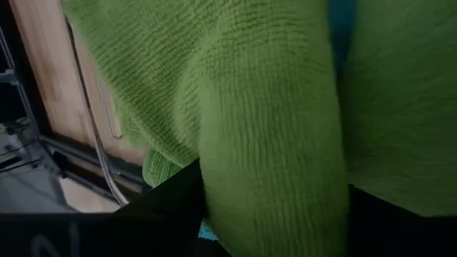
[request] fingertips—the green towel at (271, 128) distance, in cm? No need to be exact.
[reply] 4 cm.
